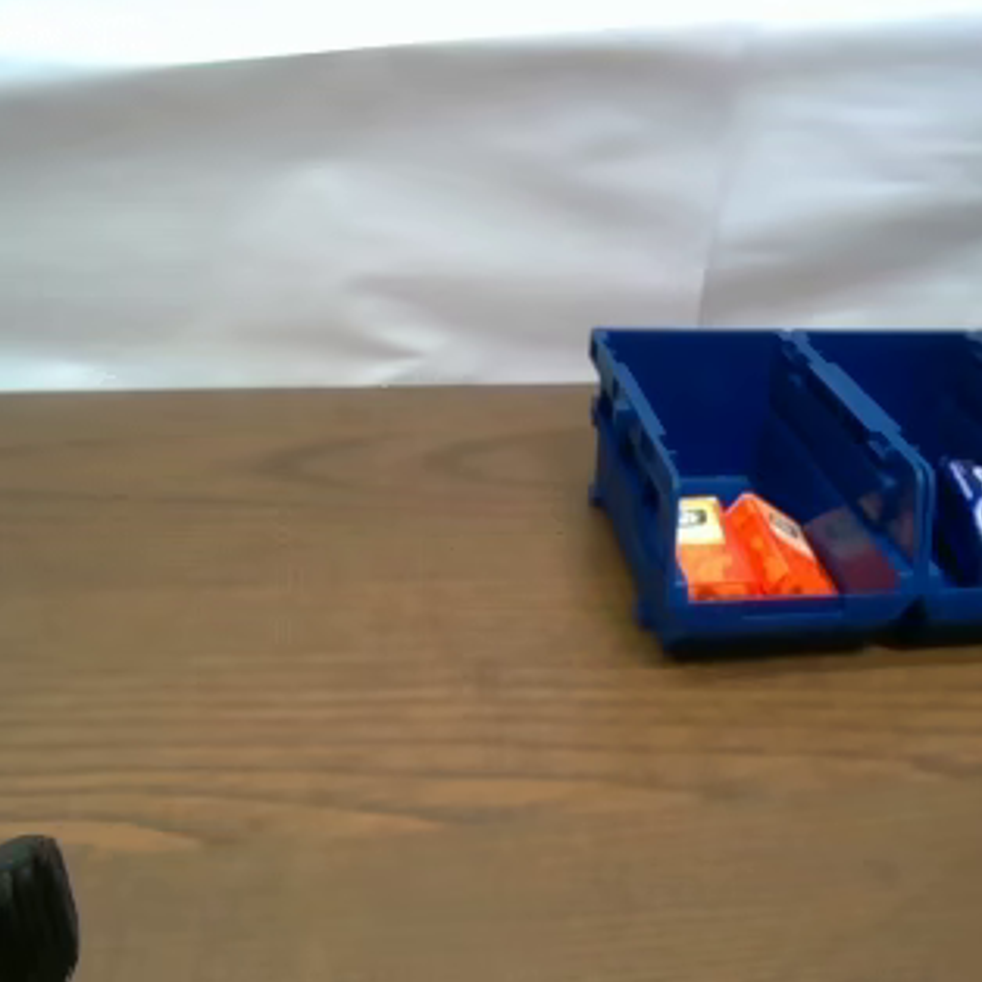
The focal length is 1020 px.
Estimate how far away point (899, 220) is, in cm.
59.9
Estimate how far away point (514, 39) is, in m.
0.515
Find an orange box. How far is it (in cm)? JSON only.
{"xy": [767, 533], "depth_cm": 41.9}
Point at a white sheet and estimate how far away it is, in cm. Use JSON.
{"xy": [39, 176], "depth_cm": 52.4}
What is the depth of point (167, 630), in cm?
40.4
